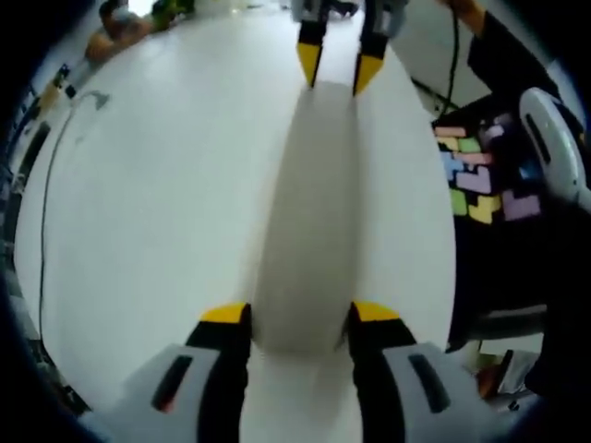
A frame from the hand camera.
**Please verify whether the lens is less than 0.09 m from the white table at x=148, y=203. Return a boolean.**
false

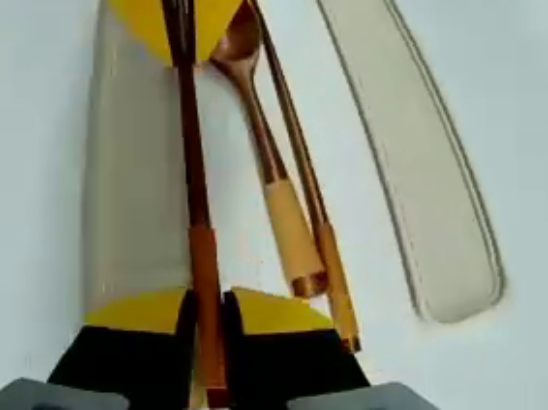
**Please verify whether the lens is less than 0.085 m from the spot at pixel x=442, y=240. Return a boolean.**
false

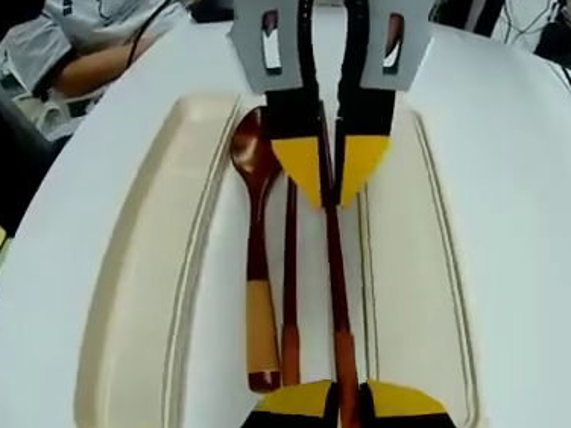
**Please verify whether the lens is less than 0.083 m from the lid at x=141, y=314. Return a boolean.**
false

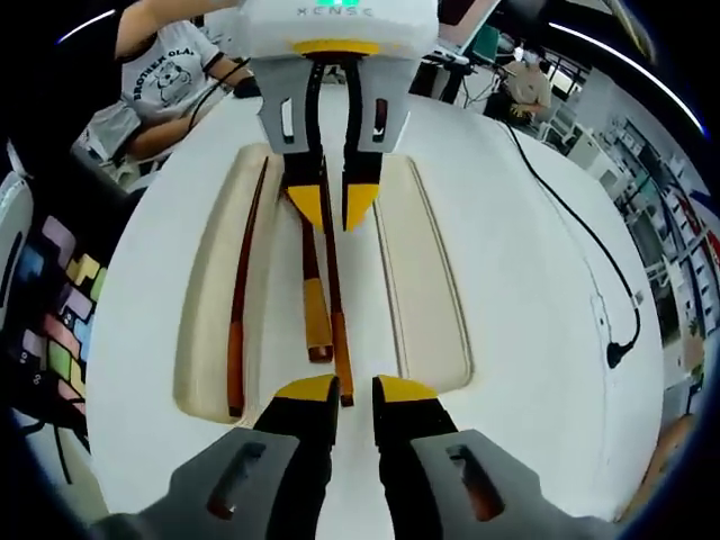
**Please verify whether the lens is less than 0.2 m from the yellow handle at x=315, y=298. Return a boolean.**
true

